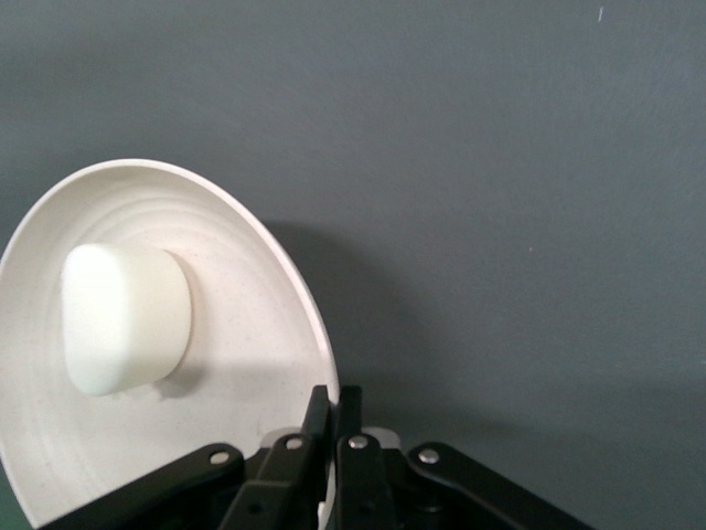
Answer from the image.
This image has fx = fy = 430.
closer one? pixel (436, 485) / pixel (105, 334)
Answer in a sentence. Comparing pixel (436, 485) with pixel (105, 334), the nearer to the camera is pixel (436, 485).
what's the gap in depth from pixel (344, 350) to pixel (50, 98)
Answer in a sentence. Pixel (50, 98) is farther from the camera than pixel (344, 350) by 3.8 centimeters.
How far back from the lens is pixel (53, 327)? Answer in a sentence. Seen from the camera, pixel (53, 327) lies at a depth of 21.1 centimeters.
